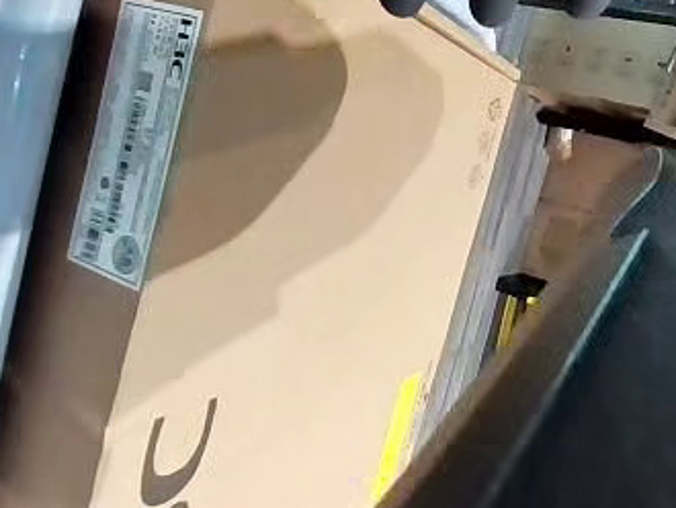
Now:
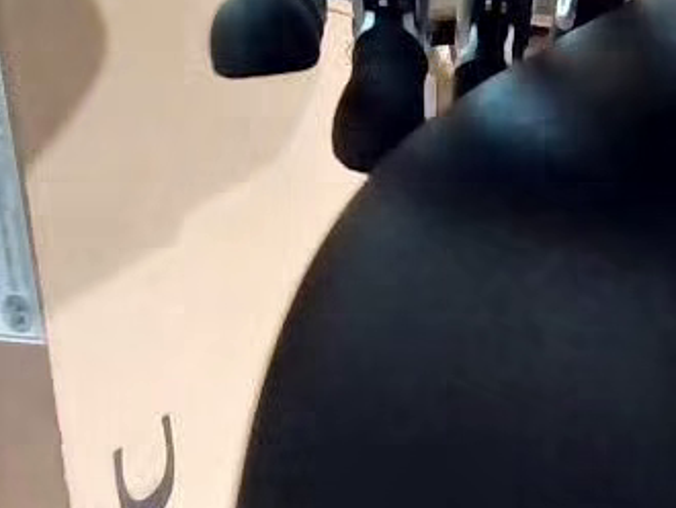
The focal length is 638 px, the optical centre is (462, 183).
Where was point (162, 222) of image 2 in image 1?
[279, 213]
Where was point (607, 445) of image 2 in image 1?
on the gripper
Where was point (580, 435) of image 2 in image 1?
on the gripper
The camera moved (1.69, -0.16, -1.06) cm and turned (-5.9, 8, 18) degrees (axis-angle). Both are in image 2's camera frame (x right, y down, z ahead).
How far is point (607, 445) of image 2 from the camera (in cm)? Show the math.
Same point in image 1: it moves with the camera, so can't triangulate
Depth: about 4.5 cm
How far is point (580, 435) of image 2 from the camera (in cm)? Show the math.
Same point in image 1: it moves with the camera, so can't triangulate
Depth: about 4.7 cm
